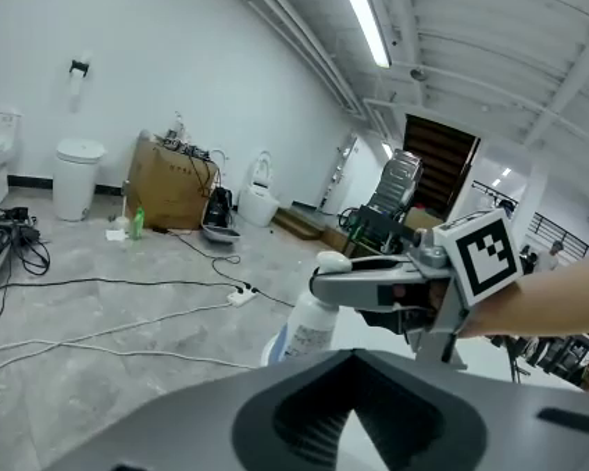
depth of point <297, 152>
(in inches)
140.5

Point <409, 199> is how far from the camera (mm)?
3008

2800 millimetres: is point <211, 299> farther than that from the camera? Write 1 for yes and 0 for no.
0

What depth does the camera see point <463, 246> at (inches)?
5.0

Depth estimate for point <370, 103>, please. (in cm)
320.3

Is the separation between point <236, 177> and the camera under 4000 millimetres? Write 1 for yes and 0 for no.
1

